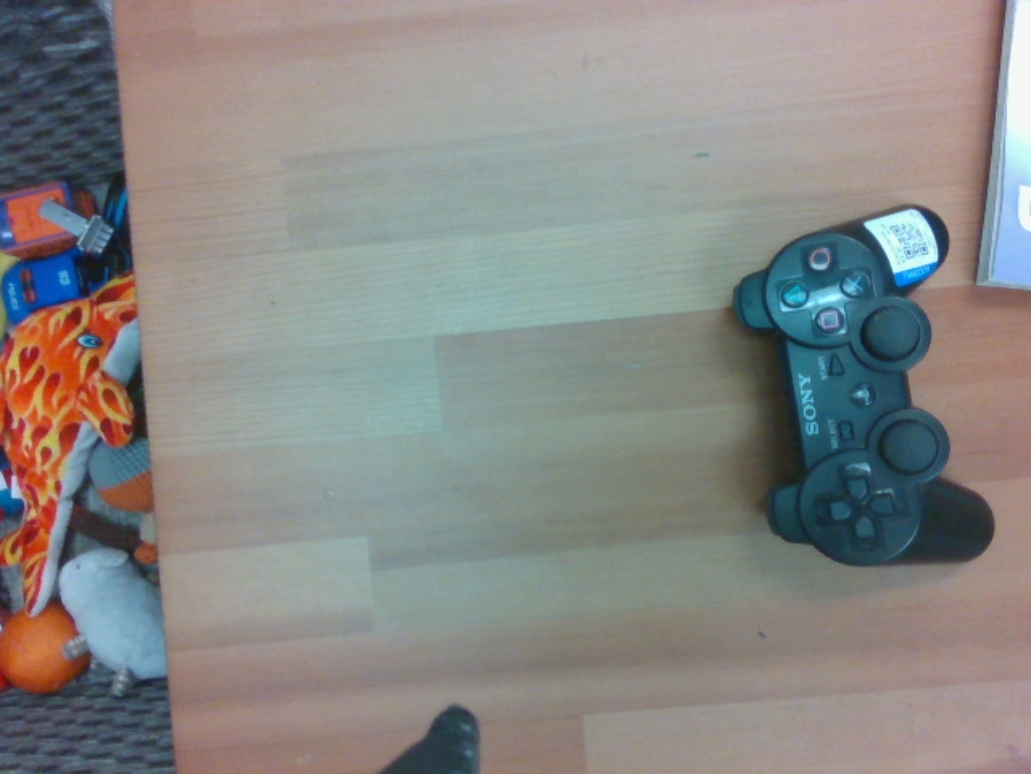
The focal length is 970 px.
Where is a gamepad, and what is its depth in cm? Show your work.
Pixel: (872, 503)
Endpoints: (834, 227), (887, 562)
Apparent span = √((887 - 834)² + (562 - 227)²) = 339 px
Physical span ≈ 13.3 cm
Distance from the camera = focal length · physical span / apparent span = 970 · 13.3 / 339 = 38.1 cm
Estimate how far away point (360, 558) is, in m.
0.436
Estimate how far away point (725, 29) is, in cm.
43.9
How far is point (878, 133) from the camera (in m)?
0.435
